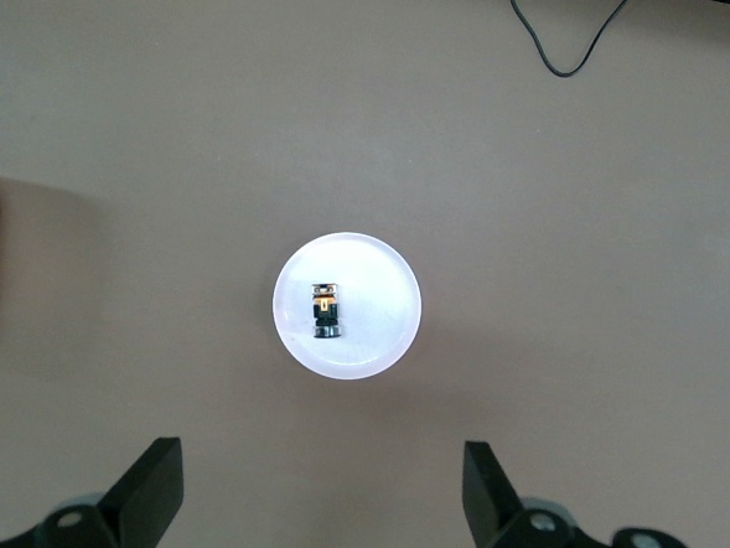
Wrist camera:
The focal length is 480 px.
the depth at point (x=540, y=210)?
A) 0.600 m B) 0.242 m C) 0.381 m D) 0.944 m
A
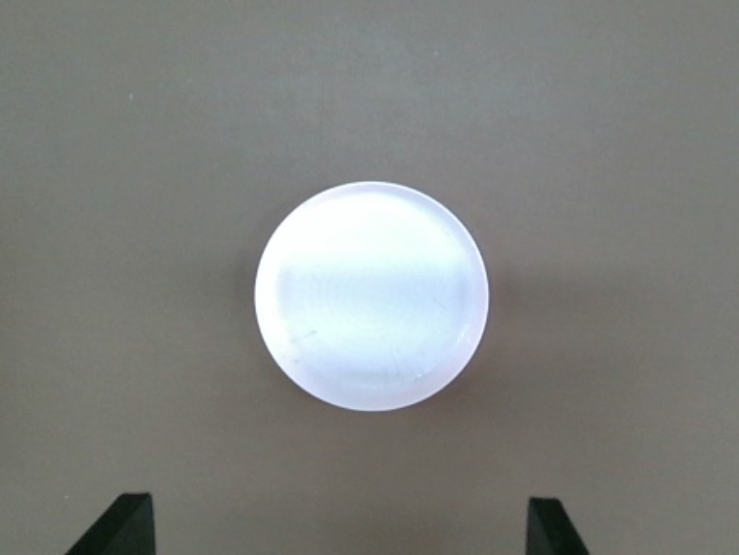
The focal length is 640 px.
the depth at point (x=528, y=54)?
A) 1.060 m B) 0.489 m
B
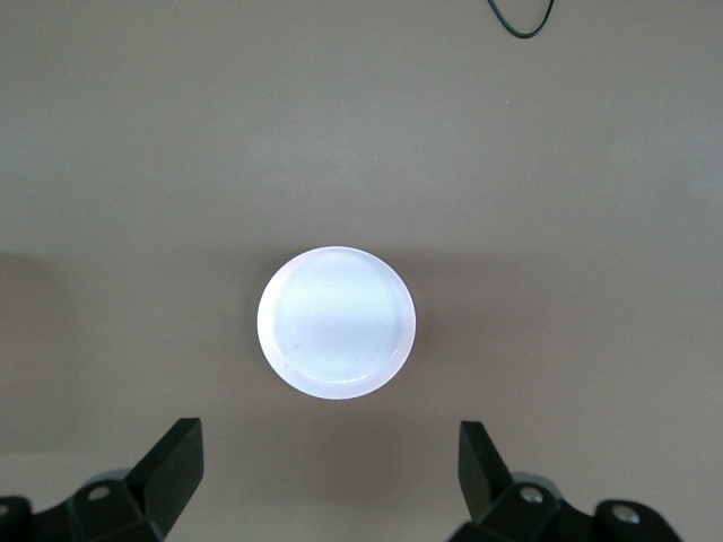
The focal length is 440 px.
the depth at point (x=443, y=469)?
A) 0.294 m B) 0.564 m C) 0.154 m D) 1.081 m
B
